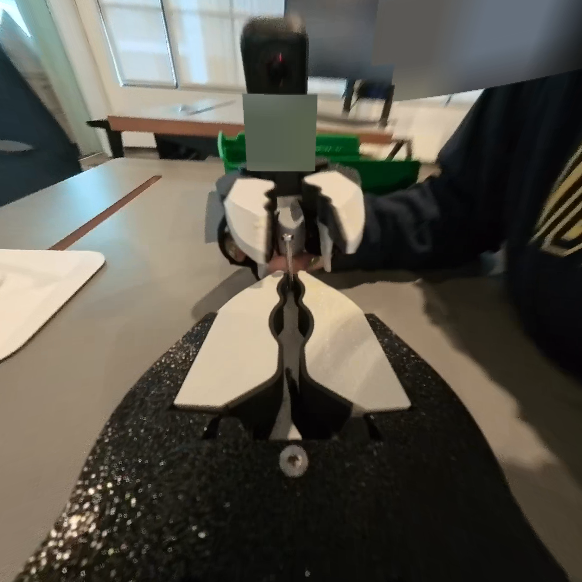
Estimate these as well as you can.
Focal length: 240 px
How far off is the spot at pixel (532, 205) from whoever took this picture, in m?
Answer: Roughly 0.199 metres.
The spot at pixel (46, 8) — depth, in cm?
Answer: The camera is 255.3 centimetres from the spot at pixel (46, 8).
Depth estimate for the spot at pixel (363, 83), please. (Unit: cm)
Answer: About 227.5 centimetres.
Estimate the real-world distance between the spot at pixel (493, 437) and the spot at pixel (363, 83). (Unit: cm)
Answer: 298.1 centimetres or so.
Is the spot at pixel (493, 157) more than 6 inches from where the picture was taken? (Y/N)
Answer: Y
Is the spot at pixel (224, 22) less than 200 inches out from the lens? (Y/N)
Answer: Y
